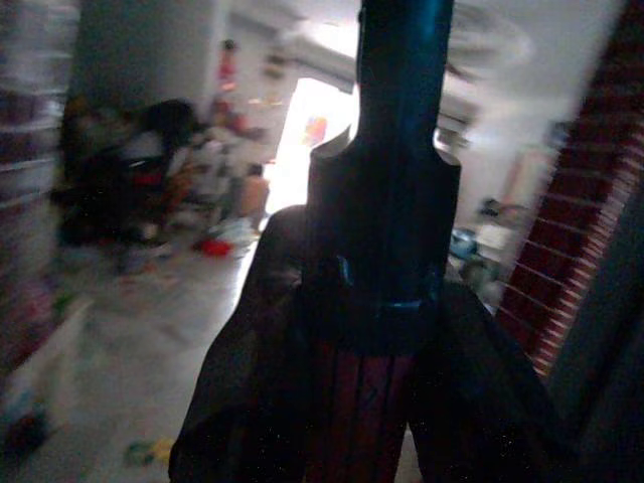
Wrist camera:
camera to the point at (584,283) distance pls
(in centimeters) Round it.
Roughly 73 centimeters from the viewpoint.
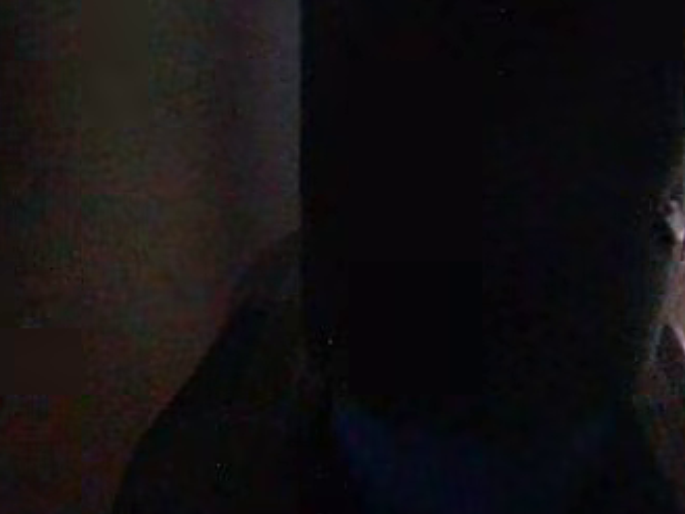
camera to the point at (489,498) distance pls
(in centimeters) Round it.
Roughly 7 centimeters from the viewpoint.
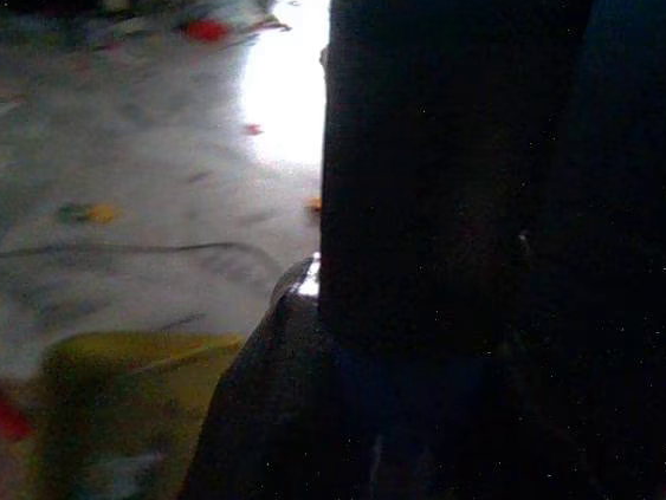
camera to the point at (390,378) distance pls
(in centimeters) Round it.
Roughly 6 centimeters from the viewpoint.
